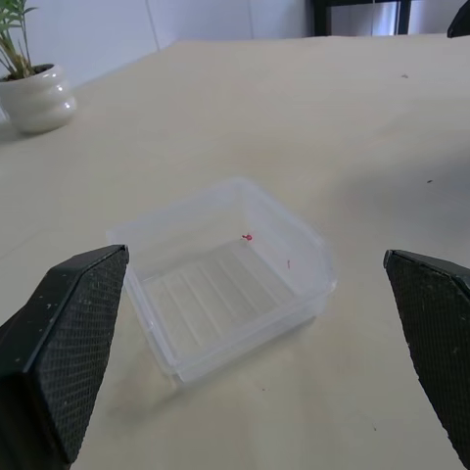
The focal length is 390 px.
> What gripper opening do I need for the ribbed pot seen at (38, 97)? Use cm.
9.9 cm
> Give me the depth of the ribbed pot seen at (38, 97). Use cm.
56.0 cm
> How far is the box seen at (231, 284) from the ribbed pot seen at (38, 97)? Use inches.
18.8 in
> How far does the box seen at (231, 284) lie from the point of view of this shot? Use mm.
253 mm
